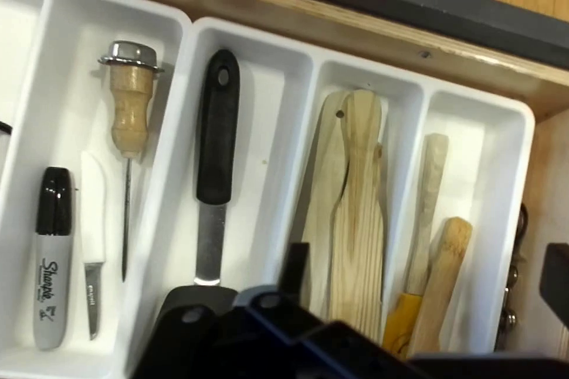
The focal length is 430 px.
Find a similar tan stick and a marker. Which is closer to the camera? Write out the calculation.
Similar tan stick: at (440, 276), depth ≈ 38.1 cm
Marker: at (53, 258), depth ≈ 32.6 cm
Compare the depths: 32.6 < 38.1
Answer: marker
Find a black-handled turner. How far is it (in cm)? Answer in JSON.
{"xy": [217, 128], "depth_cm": 34.6}
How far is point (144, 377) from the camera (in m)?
0.087
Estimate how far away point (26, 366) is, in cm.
30.7
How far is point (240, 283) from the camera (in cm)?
36.6
